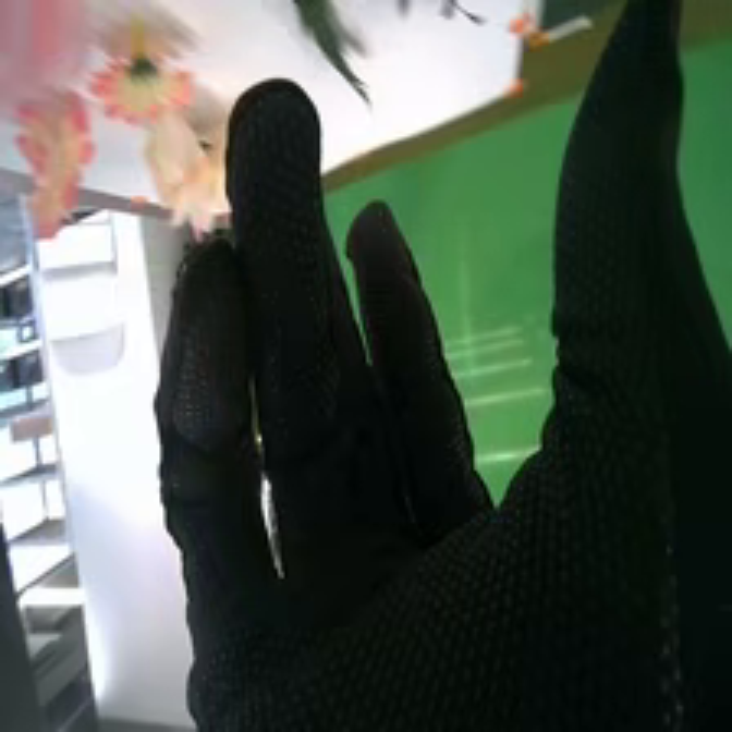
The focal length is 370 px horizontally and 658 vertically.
### Can you tell how far the surface at [498, 60] is from the camera in metres? A rough figure will do.
Close to 0.26 m.

### Need to know the nearer one: the surface at [89, 305] or the surface at [485, 73].
The surface at [485, 73], by the look of it.

### Determine whether the surface at [462, 50] is positioned farther from the camera than the surface at [155, 344]. True or false?
false

### In this picture, how far from the camera is the surface at [142, 80] in metres? A rough figure will do.
Maybe 0.16 m.

